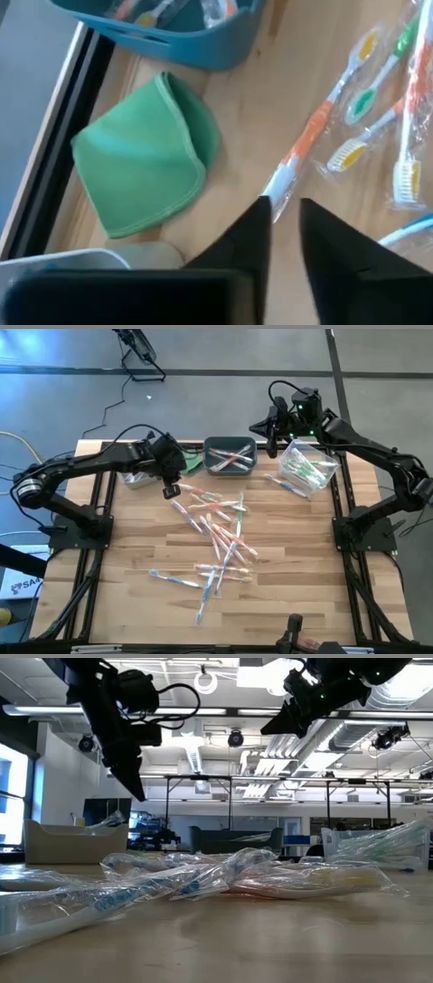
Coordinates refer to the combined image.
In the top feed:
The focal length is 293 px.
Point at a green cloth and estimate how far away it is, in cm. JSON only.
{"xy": [145, 154], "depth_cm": 22.6}
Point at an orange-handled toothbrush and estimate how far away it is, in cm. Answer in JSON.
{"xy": [308, 144], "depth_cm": 22.6}
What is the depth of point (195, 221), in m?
0.233
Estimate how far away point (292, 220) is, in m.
0.223
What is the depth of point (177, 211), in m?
0.233
